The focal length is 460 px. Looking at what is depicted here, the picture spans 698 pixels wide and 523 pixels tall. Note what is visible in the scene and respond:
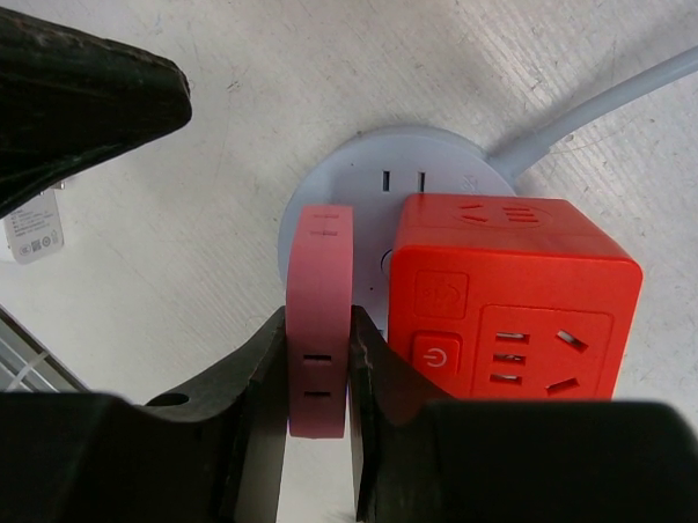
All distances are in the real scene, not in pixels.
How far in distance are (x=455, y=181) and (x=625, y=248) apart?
0.08 metres

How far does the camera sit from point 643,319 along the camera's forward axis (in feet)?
0.64

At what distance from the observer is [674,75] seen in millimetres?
162

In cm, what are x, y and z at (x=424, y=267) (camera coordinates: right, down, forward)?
(1.9, 0.2, 11.3)

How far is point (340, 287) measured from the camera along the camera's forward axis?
0.372ft

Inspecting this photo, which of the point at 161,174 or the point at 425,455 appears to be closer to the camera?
the point at 425,455

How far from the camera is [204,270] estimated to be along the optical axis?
0.756ft

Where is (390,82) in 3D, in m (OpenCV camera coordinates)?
(0.017, -0.071, 0.181)

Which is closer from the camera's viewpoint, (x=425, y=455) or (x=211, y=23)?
(x=425, y=455)

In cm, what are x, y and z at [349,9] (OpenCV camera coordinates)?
(0.0, -9.7, 17.5)

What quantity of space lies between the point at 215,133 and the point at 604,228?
0.17 metres

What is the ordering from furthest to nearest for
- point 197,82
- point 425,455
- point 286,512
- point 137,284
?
1. point 286,512
2. point 137,284
3. point 197,82
4. point 425,455

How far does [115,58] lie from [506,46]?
145 mm

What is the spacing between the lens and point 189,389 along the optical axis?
0.261 feet

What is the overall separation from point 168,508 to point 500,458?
0.03 meters

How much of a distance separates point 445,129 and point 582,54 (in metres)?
0.05

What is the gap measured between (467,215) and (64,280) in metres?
0.23

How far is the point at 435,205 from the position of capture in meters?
0.15

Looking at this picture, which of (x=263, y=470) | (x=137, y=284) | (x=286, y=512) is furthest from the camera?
(x=286, y=512)

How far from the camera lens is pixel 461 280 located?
0.11 meters

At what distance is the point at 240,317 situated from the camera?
0.777ft

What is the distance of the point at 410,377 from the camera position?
0.287ft

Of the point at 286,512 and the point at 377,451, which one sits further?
the point at 286,512
